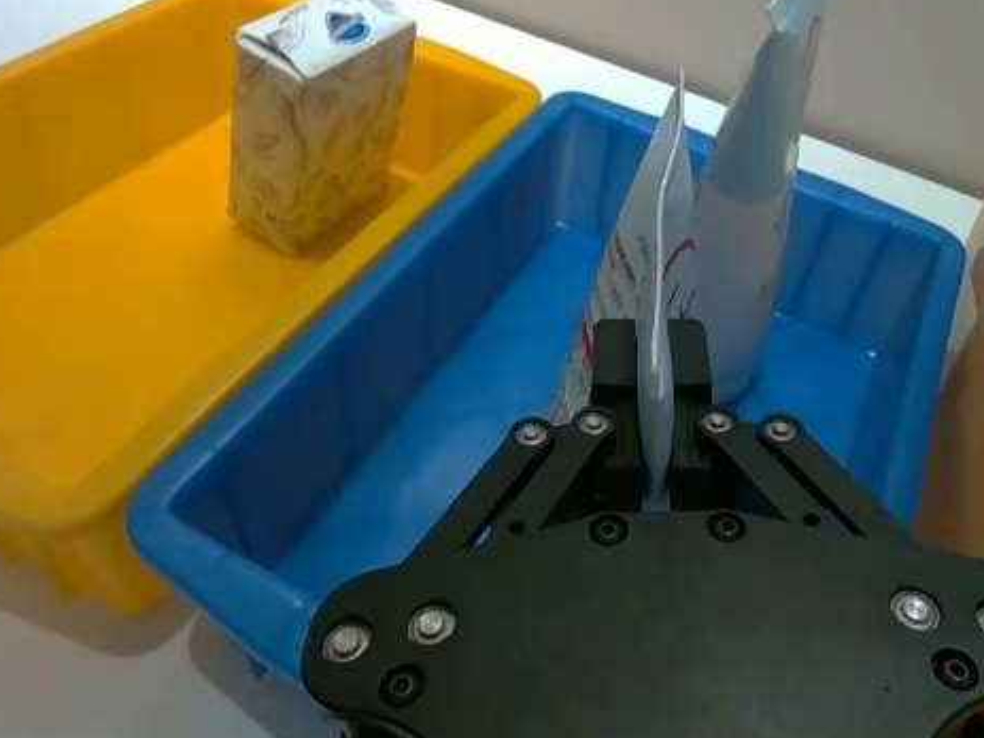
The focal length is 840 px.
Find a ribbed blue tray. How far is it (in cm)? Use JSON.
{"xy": [326, 468], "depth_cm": 25.1}
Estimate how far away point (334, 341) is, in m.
0.23
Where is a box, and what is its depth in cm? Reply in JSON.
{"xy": [326, 60], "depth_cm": 27.7}
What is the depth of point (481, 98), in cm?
34.7
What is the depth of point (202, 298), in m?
0.31
